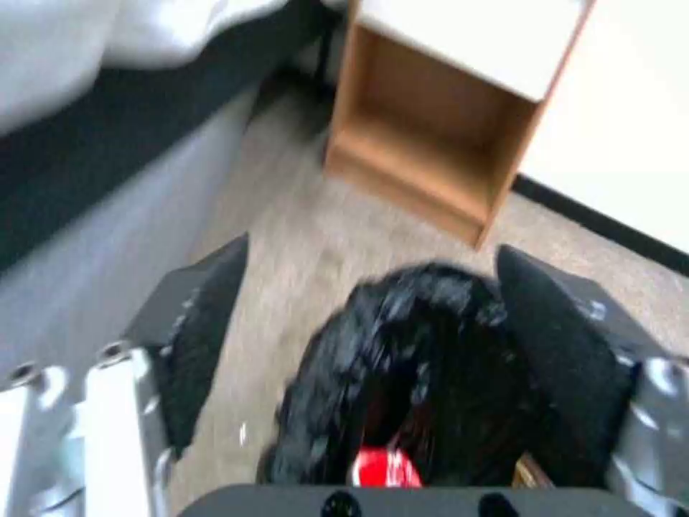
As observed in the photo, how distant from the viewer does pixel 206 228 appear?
2.084ft

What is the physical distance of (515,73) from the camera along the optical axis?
2.063ft

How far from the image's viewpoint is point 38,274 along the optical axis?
288mm

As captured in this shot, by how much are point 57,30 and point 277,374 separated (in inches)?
15.38

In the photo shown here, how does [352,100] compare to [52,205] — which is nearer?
[52,205]

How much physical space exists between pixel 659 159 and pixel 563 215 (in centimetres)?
23.4

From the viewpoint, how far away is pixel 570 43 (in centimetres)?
58.2

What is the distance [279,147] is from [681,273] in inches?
45.73

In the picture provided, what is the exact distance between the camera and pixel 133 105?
333 mm

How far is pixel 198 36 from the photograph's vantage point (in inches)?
12.73

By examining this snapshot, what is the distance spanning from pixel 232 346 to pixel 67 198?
0.868 ft

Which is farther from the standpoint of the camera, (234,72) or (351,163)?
(351,163)

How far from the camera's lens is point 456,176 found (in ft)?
2.818

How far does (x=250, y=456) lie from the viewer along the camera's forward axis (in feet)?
1.418

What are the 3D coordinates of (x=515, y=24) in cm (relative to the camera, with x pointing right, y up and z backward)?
(29.5, 29.8, -59.4)

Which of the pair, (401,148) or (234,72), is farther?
(401,148)

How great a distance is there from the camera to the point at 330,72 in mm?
1055

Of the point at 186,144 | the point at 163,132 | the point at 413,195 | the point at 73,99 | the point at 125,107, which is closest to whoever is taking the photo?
the point at 73,99

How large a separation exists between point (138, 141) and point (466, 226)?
665 millimetres

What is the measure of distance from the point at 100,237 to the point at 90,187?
0.037 m

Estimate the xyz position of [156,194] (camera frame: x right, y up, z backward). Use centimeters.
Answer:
(-21.3, 5.3, -39.8)

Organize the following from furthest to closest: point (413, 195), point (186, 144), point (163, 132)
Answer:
point (413, 195) → point (186, 144) → point (163, 132)

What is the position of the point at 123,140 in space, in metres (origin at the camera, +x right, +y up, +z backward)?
(-0.214, 0.085, -0.338)
